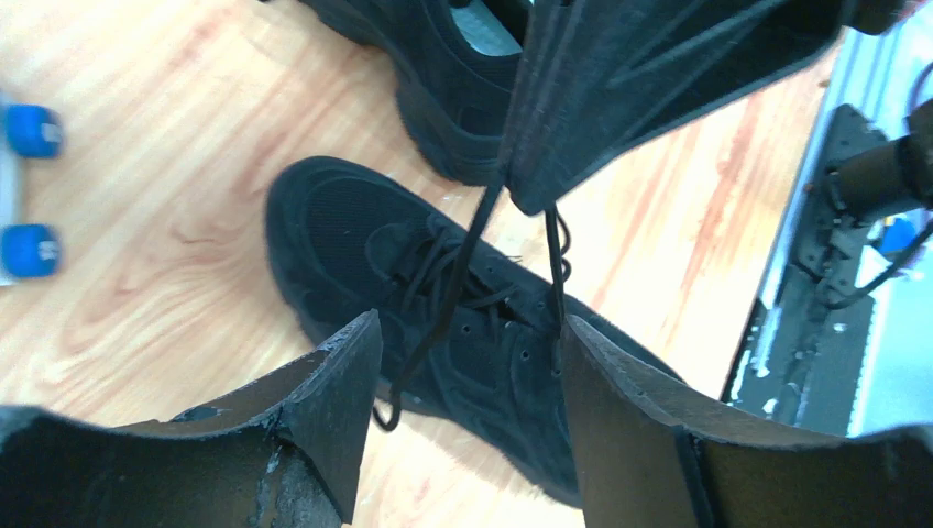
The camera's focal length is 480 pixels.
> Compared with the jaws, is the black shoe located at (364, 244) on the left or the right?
Hmm, left.
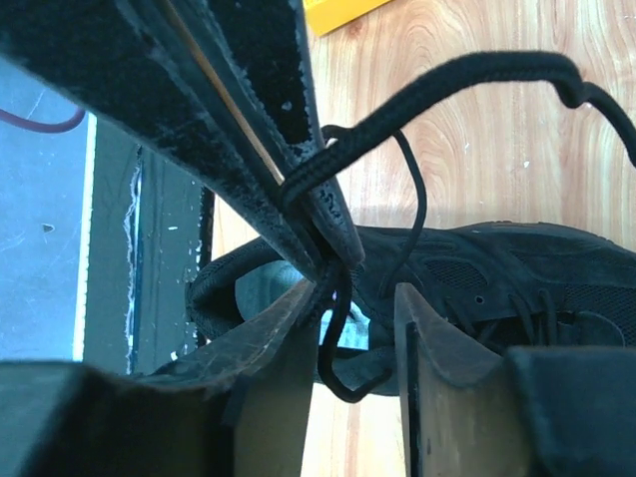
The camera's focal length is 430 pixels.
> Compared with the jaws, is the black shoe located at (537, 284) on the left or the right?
Hmm, right.
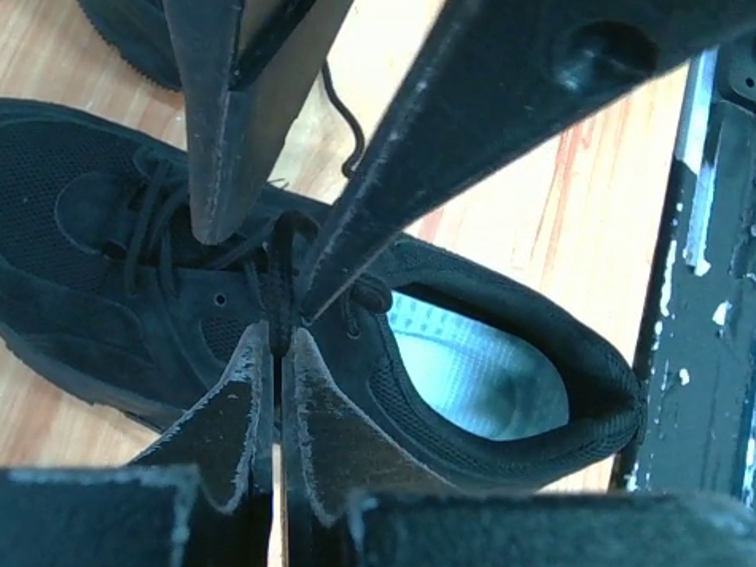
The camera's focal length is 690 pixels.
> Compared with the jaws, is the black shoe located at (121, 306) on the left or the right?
Hmm, left.
